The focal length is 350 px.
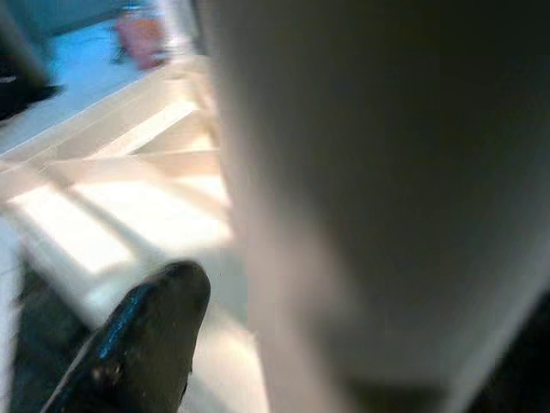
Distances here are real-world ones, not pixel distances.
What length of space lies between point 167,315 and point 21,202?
0.291 metres

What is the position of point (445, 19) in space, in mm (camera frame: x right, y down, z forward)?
(44, -47, 89)

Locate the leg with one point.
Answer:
(387, 216)

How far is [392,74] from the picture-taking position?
0.312 ft

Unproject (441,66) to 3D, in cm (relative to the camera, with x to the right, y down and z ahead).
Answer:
(4.2, -3.5, 8.8)

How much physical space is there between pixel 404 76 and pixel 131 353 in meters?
0.092

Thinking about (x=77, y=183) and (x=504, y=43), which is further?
(x=77, y=183)

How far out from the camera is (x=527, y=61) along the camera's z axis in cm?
8.6

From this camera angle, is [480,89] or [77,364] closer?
[77,364]

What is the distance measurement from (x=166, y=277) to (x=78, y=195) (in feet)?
0.860

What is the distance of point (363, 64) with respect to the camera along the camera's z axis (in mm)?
98

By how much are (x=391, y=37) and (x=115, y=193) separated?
0.274 meters

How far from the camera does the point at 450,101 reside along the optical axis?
3.64 inches

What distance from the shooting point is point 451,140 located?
96 millimetres

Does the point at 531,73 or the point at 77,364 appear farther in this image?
the point at 531,73

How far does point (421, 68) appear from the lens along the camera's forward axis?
9.0 cm

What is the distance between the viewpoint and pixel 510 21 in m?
0.087

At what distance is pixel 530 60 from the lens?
8.8 cm
